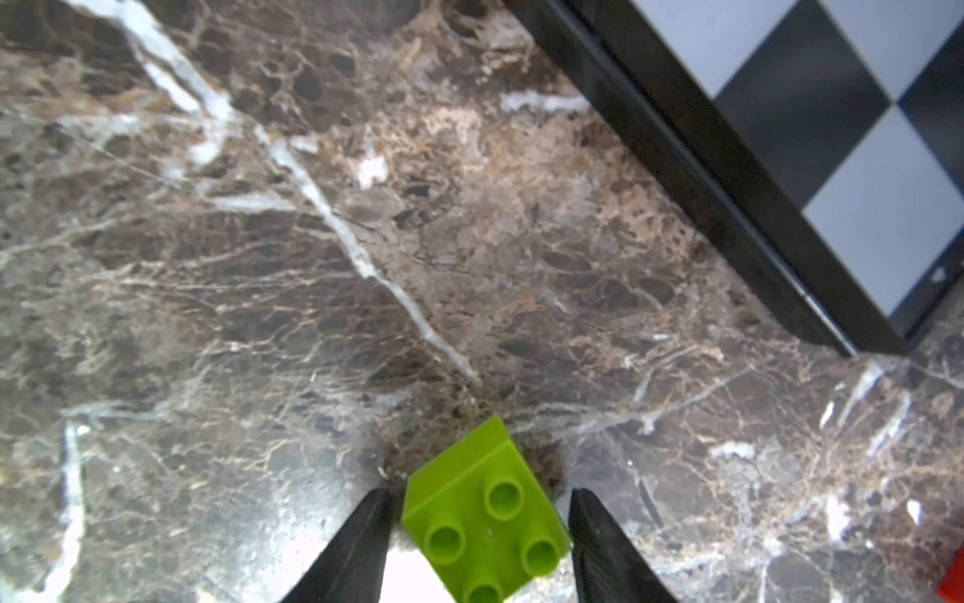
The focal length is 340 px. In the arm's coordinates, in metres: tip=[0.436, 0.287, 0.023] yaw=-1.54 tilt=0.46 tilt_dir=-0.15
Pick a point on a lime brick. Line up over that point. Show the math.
Lime brick: pixel (484, 517)
Spot straight below the gripper: (478, 502)
Error right in the image ≈ 0.001 m
Error up in the image ≈ 0.003 m
Image right, in the arm's axes = (cos(yaw), sin(yaw)) = (cos(-1.54), sin(-1.54)) = (0.031, -1.000)
Image up, in the arm's axes = (-sin(yaw), cos(yaw)) = (1.000, 0.031)
Move = error right × image right + error up × image up = 0.001 × (0.031, -1.000) + 0.003 × (1.000, 0.031) = (0.003, -0.001) m
Goal = tip + move = (0.436, 0.287) + (0.003, -0.001) = (0.439, 0.286) m
Length of the move = √(0.003² + (-0.001)²) = 0.003 m
Lined up before the move (within 0.02 m)? 0.003 < 0.02, so yes
